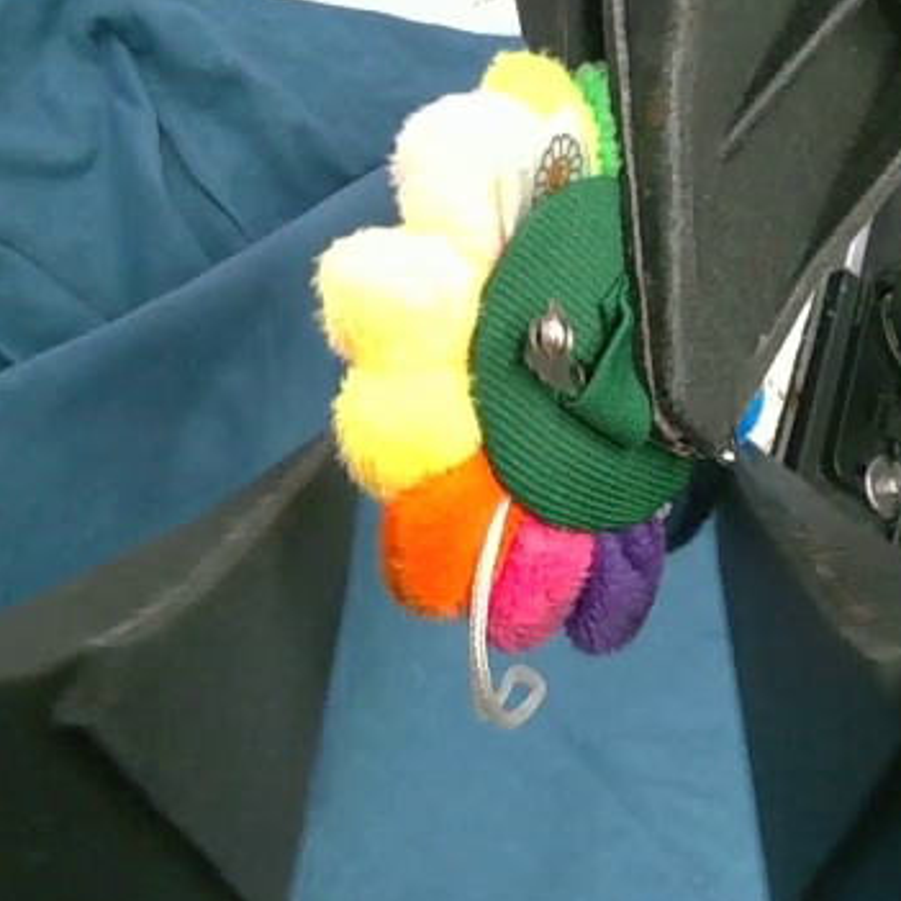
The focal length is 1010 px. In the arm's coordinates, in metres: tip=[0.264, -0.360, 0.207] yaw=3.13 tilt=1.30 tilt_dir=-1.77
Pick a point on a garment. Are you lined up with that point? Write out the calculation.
Garment: pixel (42, 222)
Where the gripper would land if lowered vertically: (532, 458)
Offset right in the picture: about -0.063 m
Offset up in the picture: about 0.098 m
Picture right, in the arm's axes = (cos(yaw), sin(yaw)) = (cos(3.13), sin(3.13)) = (-1.000, 0.012)
Picture up, in the arm's axes = (-sin(yaw), cos(yaw)) = (-0.012, -1.000)
Move = offset right * picture right + offset up * picture up = -0.063 * (-1.000, 0.012) + 0.098 * (-0.012, -1.000) = (0.062, -0.099) m
Target = tip + move = (0.264, -0.360) + (0.062, -0.099) = (0.326, -0.459) m
Distance to move = sqrt(0.062^2 + (-0.099)^2) = 0.117 m
Lined up (within 0.02 m)? 0.117 >= 0.02, so no
